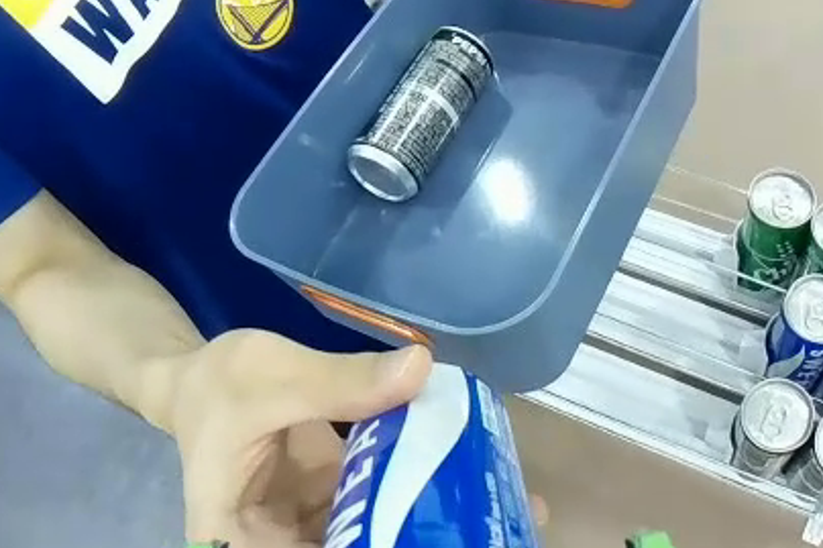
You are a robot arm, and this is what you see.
**Question:** To set a sponge in the opposite half of the image from the slim blue can near column 815, row 318, should the robot put it in the left or right half?
(A) right
(B) left
**Answer:** B

**Question:** If you kept only the pixel columns with index below width / 2, would the slim blue can near column 815, row 318 still be visible?
(A) yes
(B) no
**Answer:** B

